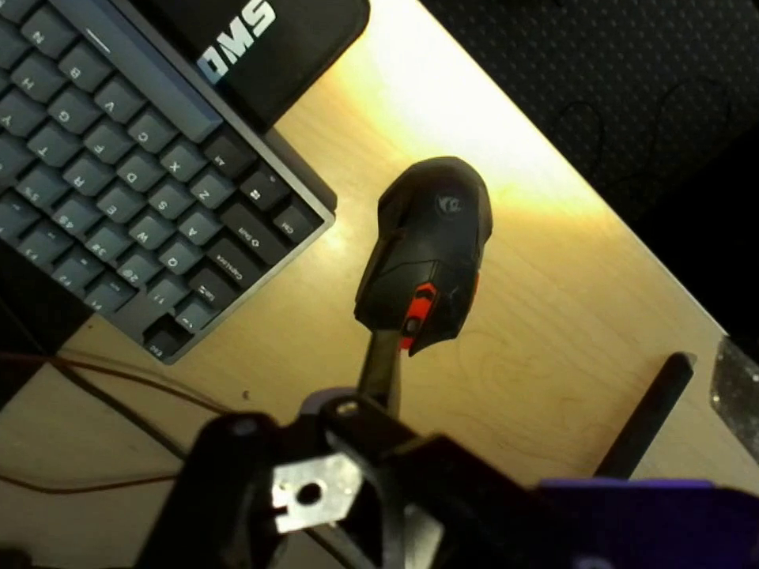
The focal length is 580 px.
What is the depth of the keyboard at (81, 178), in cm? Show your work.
Actual span: about 12.5 cm
Endpoints: (18, 252), (184, 59)
Span in the image = sqrt((184 - 18)^2 + (252 - 59)^2) = 255 px
Depth = focal length * actual span / span in the image = 580 * 12.5 / 255 = 28.4 cm
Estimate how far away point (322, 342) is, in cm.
37.7
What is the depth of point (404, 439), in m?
0.105
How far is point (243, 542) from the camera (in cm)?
8.2
